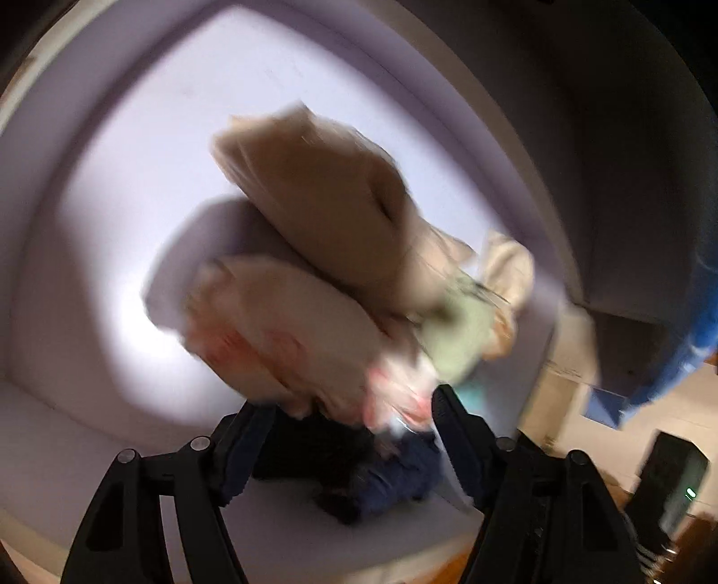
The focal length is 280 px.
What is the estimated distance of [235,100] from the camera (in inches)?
4.90

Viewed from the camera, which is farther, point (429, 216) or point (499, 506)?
point (429, 216)

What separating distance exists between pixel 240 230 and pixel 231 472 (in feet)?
0.407

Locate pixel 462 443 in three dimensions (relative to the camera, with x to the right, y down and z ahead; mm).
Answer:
(33, 41, 75)

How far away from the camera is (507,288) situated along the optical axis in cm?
24.2

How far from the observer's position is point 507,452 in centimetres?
6.6

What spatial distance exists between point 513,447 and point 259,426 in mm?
83

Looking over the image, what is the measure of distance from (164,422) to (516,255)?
33.7 cm

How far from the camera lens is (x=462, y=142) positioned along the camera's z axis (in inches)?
8.45

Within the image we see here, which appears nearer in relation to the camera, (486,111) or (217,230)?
(486,111)

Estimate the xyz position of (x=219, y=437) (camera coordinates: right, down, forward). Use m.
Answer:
(-0.043, 0.039, 0.073)

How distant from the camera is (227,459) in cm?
6.4

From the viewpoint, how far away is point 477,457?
0.066 m

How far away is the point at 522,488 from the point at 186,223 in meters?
0.189

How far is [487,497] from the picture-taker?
2.20 inches

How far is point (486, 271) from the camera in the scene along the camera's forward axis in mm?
249

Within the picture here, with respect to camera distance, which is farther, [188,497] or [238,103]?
[238,103]

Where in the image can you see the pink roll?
(278, 324)

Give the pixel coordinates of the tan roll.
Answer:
(314, 202)
